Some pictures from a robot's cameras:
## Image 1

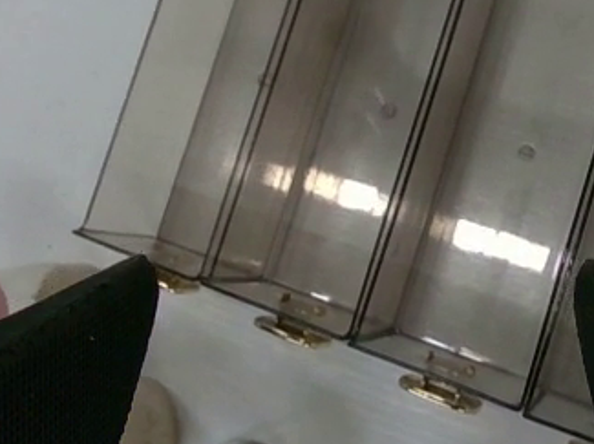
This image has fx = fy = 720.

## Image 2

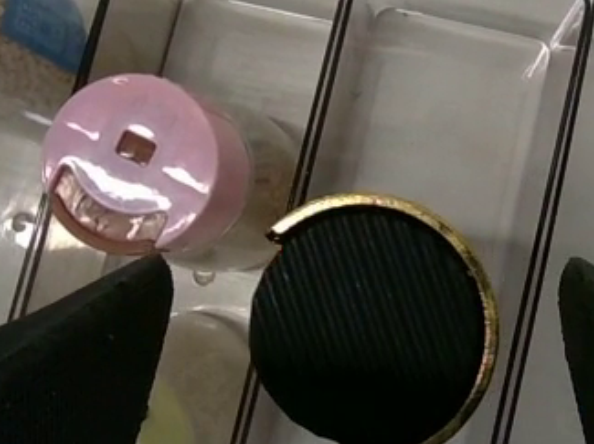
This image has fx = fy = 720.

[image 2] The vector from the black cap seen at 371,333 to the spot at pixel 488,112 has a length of 16 cm.
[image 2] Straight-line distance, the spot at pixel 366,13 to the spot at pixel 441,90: 4 cm.
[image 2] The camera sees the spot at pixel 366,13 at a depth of 29 cm.
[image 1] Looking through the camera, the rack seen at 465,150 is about 37 cm away.
